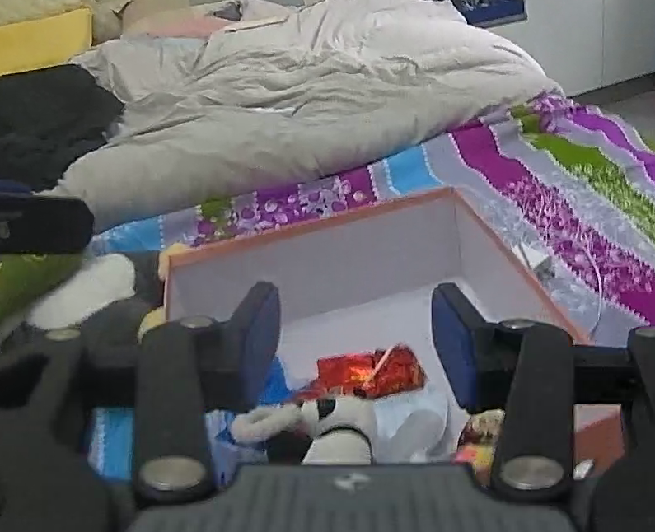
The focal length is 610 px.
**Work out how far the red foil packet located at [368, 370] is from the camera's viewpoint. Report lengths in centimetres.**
Somewhere near 58.0 centimetres.

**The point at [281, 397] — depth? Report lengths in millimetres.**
I'd estimate 545 millimetres.

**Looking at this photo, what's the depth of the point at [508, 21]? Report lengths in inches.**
Maybe 72.1 inches.

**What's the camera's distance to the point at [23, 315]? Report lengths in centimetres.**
60.5 centimetres or so.

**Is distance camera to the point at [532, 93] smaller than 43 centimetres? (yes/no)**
no

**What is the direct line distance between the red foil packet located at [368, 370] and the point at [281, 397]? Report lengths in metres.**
Best guess: 0.089 metres.

